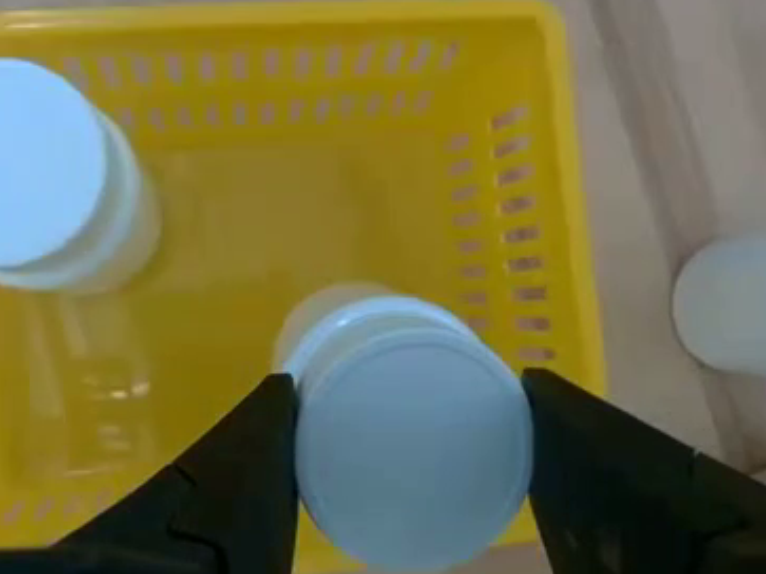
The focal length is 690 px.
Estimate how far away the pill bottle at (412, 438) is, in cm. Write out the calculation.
True size ≈ 4.2 cm
Edges: (389, 296), (433, 569)
Size in pixels = √((433 - 389)² + (569 - 296)²) = 277 px
Depth = focal length · true size / size in pixels = 690 · 4.2 / 277 = 10.5 cm
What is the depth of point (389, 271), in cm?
19.2
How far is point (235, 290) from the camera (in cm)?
18.5
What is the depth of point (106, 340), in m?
0.18
